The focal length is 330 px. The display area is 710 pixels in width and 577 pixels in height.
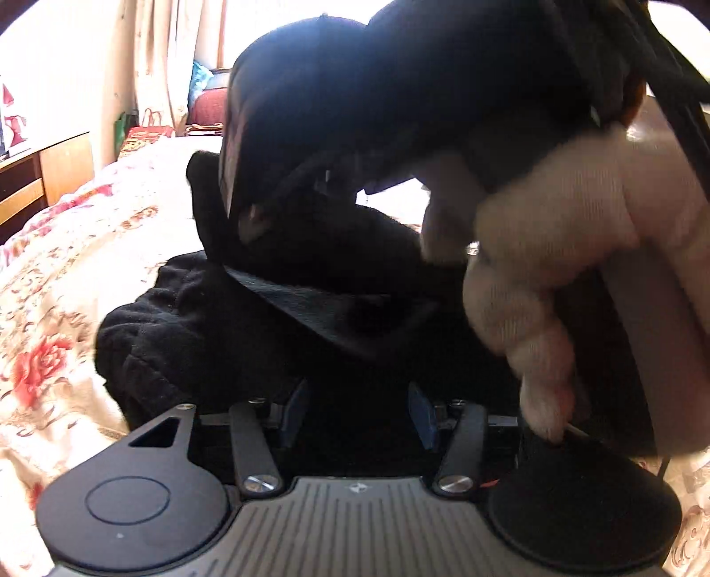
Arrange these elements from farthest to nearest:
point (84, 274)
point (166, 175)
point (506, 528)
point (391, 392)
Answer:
point (166, 175), point (84, 274), point (391, 392), point (506, 528)

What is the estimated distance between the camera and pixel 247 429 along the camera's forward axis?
0.269 feet

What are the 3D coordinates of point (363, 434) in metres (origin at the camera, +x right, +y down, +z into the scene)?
(0.003, 0.058, 0.145)

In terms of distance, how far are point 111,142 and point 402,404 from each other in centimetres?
267.5

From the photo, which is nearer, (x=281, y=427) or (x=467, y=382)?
(x=281, y=427)

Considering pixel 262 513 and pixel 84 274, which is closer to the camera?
pixel 262 513

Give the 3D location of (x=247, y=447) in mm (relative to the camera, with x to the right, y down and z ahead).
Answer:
(-27, 34, 73)

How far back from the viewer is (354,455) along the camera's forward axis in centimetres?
13.9

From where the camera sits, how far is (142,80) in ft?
4.96

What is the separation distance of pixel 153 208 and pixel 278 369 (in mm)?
436

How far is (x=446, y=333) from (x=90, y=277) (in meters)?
0.39

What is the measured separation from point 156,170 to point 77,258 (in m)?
0.52

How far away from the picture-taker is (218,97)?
1790 mm

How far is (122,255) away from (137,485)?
0.39 metres

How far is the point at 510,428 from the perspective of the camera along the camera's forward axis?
8.1 cm

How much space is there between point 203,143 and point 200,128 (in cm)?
93.1

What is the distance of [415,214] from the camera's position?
541 mm

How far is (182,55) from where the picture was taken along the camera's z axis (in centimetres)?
151.7

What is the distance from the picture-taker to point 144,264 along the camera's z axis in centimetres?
32.3

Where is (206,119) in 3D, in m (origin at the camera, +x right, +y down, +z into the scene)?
(-1.021, -1.289, 1.816)

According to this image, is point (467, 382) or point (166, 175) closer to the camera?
point (467, 382)

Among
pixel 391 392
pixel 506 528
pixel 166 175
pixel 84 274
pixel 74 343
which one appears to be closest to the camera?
pixel 506 528

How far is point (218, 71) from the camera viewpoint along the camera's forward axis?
1.76 m
